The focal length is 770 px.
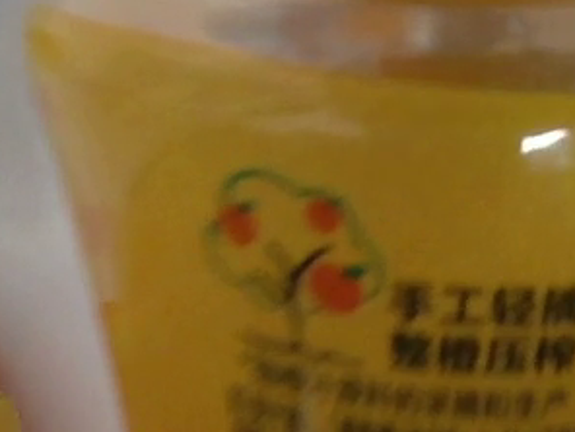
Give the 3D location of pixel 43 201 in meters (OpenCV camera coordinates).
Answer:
(-0.037, -0.002, 0.119)

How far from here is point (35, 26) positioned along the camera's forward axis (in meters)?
0.11

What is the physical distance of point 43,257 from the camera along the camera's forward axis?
124 mm

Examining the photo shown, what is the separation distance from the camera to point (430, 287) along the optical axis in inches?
1.57

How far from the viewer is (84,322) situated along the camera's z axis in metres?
0.13

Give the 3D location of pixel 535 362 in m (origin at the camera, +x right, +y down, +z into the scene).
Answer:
(0.013, 0.008, 0.041)

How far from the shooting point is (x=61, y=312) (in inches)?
4.98

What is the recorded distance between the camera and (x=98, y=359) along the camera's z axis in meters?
0.13

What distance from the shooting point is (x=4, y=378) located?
5.33 inches

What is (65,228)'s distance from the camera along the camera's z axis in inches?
4.75

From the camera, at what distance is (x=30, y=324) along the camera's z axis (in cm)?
12.9

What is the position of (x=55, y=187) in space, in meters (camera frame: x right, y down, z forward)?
(-0.035, -0.004, 0.118)
